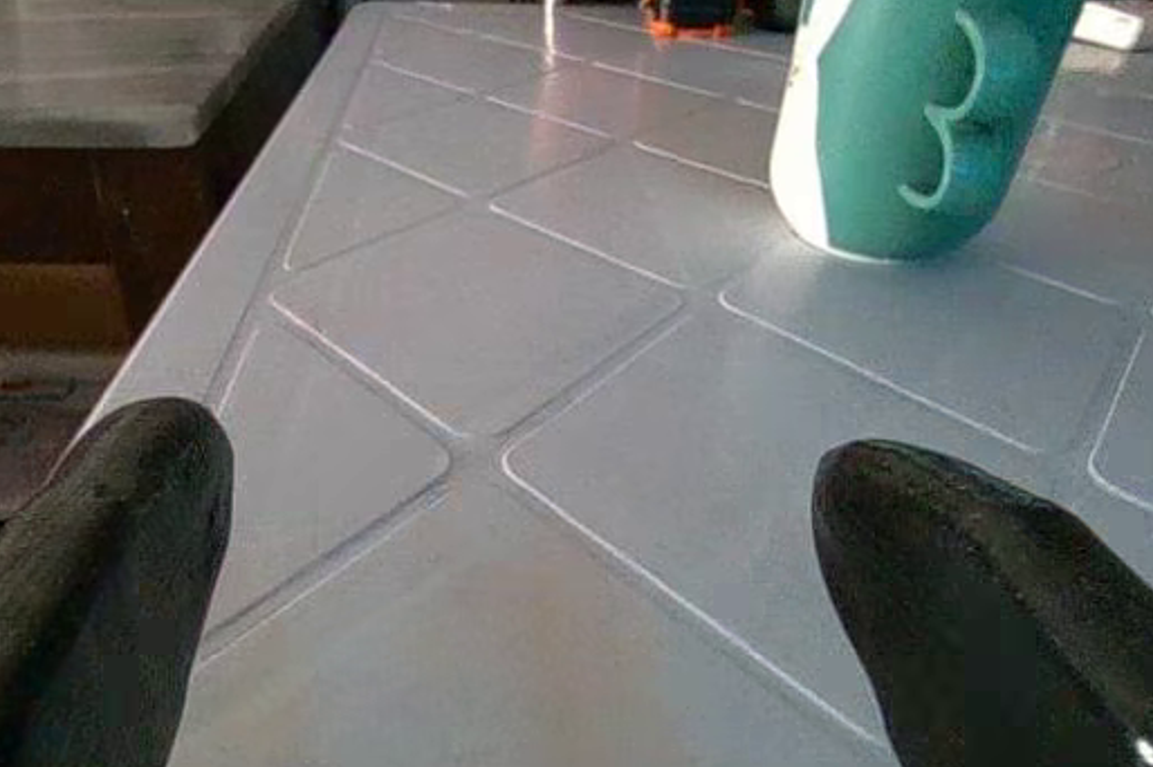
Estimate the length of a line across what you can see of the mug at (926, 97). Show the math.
Real size: about 7.3 cm
Edges: (790, 68), (1038, 122)
Size in the image = sqrt((1038 - 790)^2 + (122 - 68)^2) = 254 px
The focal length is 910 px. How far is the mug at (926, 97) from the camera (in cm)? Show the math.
Distance from the camera = focal length * real size / size in the image = 910 * 7.3 / 254 = 26.2 cm
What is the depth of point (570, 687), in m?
0.15
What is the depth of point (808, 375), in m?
0.24
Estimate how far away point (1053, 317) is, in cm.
27.0
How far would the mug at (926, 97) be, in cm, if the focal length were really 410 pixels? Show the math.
Distance from the camera = focal length * real size / size in the image = 410 * 7.3 / 254 = 11.8 cm
